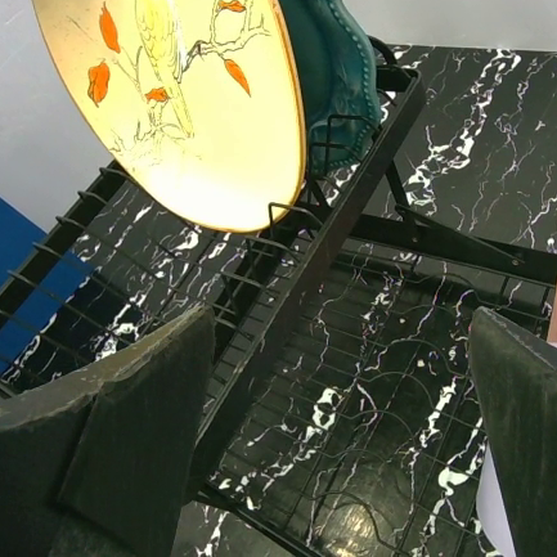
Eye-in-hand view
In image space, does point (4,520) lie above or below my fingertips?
below
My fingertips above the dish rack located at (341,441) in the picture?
yes
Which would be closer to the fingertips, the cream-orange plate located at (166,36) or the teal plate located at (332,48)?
teal plate
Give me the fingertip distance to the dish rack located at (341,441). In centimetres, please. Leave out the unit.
32.8
